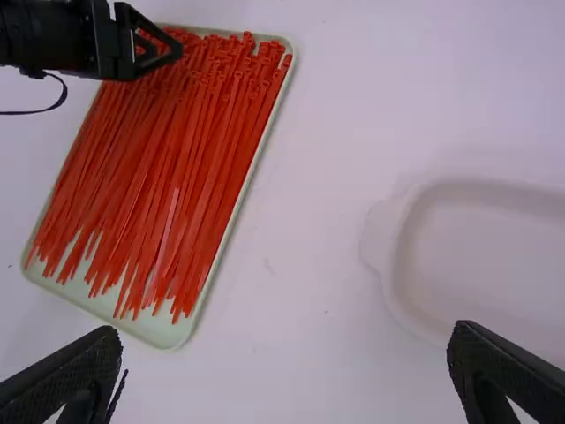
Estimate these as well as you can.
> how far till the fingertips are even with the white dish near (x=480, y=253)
Looking down the gripper's axis, the fingertips are behind the white dish near (x=480, y=253) by 0.188 m.
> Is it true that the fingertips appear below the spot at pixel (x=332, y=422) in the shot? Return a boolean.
False.
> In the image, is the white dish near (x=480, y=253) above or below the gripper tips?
The white dish near (x=480, y=253) appears above the gripper tips in the image.
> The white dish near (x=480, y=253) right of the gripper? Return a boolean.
true
